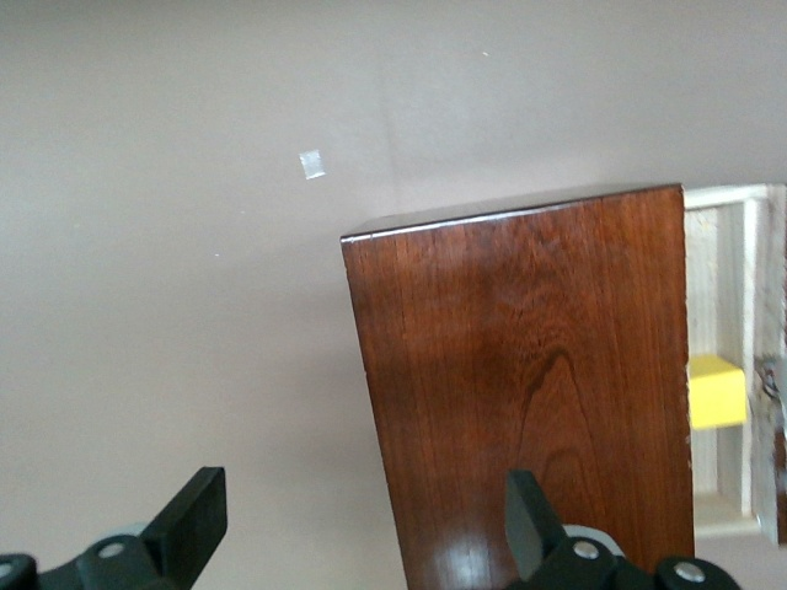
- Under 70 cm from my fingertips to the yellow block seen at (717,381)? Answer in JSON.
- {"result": true}
